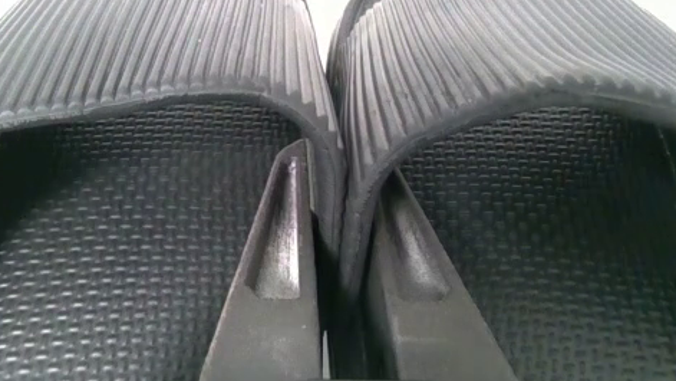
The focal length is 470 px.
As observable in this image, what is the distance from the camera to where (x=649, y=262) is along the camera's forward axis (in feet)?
0.37

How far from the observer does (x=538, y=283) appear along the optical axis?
110mm

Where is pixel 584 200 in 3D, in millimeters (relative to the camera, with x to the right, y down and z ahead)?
(60, 2, 121)

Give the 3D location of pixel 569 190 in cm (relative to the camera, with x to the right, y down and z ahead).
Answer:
(5.7, 0.0, 12.3)

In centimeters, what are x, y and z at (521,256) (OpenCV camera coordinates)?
(4.2, 1.5, 11.3)

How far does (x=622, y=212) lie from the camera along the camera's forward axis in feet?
0.39

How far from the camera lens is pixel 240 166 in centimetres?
11.6

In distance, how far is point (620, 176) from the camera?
123 millimetres

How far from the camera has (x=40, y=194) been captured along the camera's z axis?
99 millimetres

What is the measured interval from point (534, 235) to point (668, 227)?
3.1cm

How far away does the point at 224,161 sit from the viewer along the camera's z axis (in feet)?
0.38

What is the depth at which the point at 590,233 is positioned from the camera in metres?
0.12

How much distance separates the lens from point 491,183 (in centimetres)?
12.1
